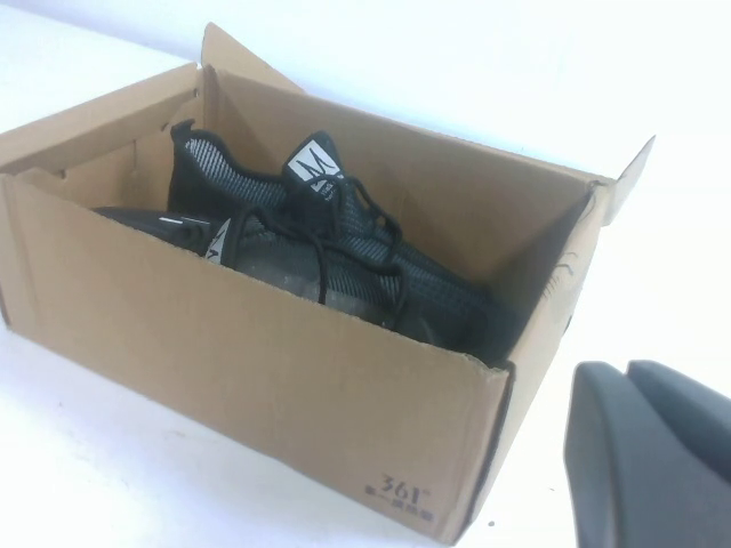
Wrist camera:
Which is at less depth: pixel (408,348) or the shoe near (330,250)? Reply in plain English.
Weighing pixel (408,348) against the shoe near (330,250) for camera distance, the nearer is pixel (408,348).

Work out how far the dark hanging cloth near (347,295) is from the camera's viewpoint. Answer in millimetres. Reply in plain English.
I can't answer that: there isn't a dark hanging cloth in the photo.

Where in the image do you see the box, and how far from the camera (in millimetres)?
(227,331), 342 mm

